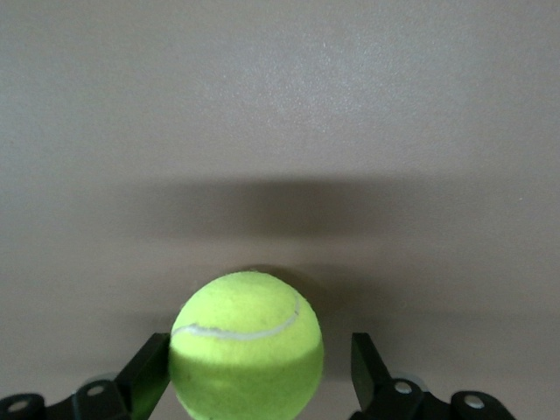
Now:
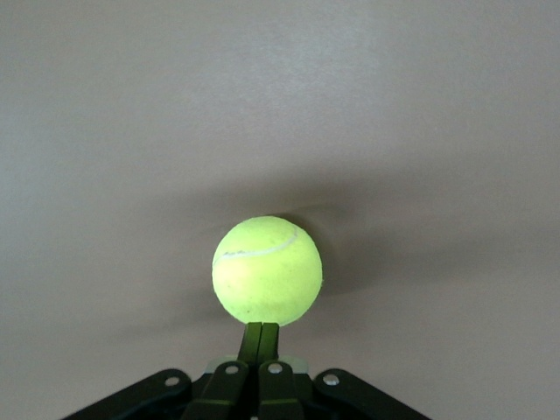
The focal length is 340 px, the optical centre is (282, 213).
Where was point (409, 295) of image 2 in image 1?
hidden
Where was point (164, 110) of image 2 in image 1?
[147, 110]
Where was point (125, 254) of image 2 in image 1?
[67, 293]
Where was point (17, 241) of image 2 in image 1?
out of view
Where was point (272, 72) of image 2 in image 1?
[308, 81]
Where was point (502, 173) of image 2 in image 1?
out of view
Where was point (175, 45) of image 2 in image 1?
[177, 22]
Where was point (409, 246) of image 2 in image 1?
[454, 345]
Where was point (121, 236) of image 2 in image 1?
[65, 270]
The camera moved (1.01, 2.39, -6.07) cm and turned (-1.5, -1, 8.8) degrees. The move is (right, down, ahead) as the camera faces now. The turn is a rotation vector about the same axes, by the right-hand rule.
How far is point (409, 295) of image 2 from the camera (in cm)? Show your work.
In image 1: hidden, so can't triangulate
Depth by eye: about 22.9 cm
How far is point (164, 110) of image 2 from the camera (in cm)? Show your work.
In image 1: (147, 110)
Lens distortion: small
With the camera's turn undone = (147, 110) rotated by (1.5, 1, -8.8) degrees = (138, 123)
Shift in x = 138 - 164 = -26 px
Pixels from centre = 138 - 282 = -144 px
Depth = (focal length * move right - pixels from centre * move ahead) / shift = (340 * 1.01 - (-144) * (-6.07)) / (-26) = (343.4 - 874.08) / (-26) = -530.68 / (-26) = 20.4 cm
